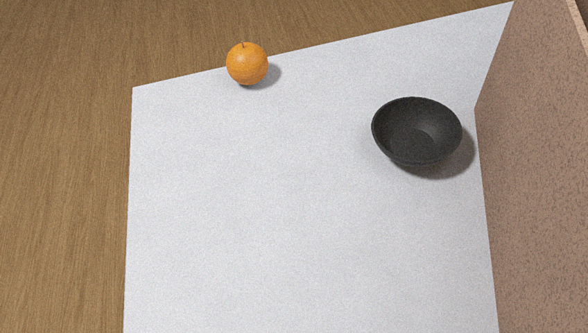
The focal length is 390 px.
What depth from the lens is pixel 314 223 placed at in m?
0.447

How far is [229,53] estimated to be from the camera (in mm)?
565

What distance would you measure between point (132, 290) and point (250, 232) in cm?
13.8

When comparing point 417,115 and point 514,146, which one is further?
point 417,115

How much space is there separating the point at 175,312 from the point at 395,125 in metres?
0.339

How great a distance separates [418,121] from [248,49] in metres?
0.253

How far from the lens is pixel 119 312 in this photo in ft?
3.581

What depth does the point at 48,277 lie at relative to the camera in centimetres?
117.6

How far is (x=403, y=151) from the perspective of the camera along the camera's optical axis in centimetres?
48.8

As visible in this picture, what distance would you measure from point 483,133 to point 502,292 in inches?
7.48

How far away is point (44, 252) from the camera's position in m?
1.229

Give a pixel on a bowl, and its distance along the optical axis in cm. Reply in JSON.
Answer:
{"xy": [416, 131], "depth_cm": 50.5}

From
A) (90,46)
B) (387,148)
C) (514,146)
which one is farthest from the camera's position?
(90,46)

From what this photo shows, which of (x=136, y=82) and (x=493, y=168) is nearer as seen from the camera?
(x=493, y=168)

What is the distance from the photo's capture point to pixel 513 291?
336 millimetres

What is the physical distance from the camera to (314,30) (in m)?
1.772

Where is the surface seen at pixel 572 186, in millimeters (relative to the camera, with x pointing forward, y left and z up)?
(255, -180, -13)

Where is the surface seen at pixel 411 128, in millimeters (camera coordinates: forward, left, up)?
(509, -152, 49)
